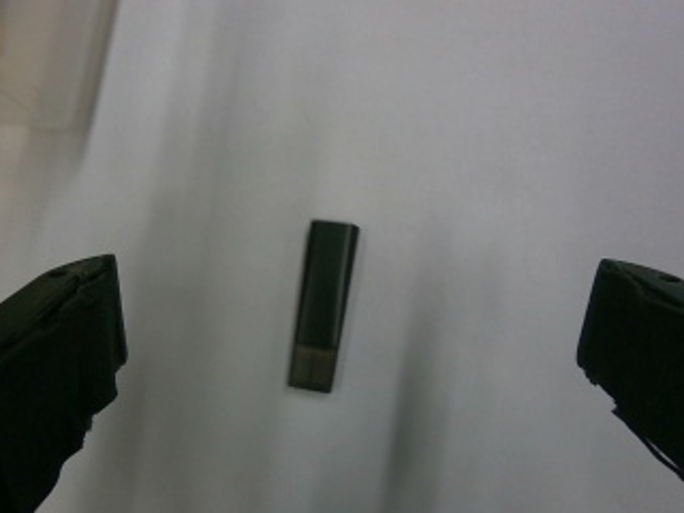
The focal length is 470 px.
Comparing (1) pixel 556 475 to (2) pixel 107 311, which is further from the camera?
(1) pixel 556 475

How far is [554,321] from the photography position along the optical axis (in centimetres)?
16.8

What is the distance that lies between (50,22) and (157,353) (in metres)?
0.124

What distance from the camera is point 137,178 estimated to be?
0.189 m

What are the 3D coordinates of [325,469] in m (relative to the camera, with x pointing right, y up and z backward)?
(-0.006, -0.076, -0.165)

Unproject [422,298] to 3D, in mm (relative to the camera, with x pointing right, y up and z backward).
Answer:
(29, -15, -172)

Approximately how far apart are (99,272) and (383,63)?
14.9cm

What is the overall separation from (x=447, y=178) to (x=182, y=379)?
127 mm

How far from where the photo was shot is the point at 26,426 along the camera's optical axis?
59mm

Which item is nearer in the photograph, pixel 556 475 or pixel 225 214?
pixel 556 475

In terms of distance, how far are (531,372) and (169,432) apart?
133 mm

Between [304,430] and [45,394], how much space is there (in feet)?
0.384

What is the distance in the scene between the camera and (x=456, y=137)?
0.594ft

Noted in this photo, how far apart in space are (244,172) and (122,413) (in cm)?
10.6

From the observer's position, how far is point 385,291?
0.569ft

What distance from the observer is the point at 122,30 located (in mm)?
201

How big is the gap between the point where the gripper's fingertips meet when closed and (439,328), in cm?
6.8

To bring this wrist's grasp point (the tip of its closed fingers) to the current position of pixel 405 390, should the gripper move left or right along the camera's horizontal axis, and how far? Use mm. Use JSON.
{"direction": "right", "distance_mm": 21}

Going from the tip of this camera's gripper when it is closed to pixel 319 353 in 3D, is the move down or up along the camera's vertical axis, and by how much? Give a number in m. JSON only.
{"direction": "down", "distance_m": 0.027}

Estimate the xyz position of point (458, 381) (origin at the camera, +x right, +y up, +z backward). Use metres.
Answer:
(0.041, -0.044, -0.167)

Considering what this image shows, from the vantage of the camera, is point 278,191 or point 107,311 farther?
point 278,191

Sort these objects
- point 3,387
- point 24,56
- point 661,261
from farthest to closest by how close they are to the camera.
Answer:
point 661,261 > point 24,56 > point 3,387

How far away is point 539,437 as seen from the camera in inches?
6.38

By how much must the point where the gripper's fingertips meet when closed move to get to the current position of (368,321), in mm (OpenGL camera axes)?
(8, -16, -58)

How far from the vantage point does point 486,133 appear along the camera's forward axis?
18.1 centimetres

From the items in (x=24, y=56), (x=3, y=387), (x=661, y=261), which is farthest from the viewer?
(x=661, y=261)

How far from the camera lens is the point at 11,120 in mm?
164
